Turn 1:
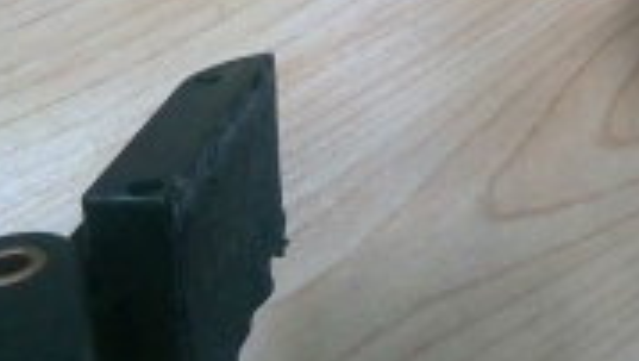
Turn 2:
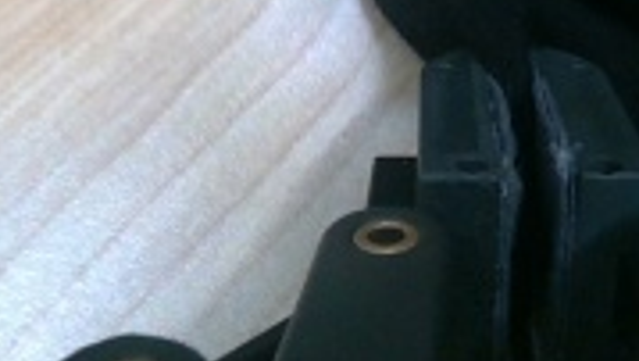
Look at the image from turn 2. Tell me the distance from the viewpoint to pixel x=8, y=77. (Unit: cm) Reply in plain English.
I'd estimate 12.3 centimeters.
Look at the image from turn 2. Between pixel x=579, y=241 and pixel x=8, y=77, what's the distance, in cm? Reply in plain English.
I get 8.9 centimeters.
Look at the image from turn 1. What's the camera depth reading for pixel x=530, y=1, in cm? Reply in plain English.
Somewhere near 15.2 centimeters.
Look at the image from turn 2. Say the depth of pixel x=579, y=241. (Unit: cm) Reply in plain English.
Its depth is about 7.6 centimeters.
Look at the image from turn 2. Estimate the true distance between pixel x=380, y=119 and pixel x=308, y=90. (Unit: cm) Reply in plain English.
That's roughly 1.2 centimeters.
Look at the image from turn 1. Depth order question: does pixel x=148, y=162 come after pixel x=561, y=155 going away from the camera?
no
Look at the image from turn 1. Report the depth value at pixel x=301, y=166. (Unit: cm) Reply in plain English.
Depth: 13.3 centimeters.
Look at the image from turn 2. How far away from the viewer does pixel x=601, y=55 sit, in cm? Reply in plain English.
I'd say 9.5 centimeters.
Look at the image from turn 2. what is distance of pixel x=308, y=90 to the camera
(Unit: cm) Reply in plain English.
Roughly 11.8 centimeters from the viewpoint.
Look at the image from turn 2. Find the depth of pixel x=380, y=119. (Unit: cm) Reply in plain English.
I'd estimate 11.6 centimeters.
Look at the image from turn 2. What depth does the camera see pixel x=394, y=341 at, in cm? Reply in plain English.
About 6.2 centimeters from the camera.
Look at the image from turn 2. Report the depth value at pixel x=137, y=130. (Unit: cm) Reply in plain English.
Depth: 11.9 centimeters.
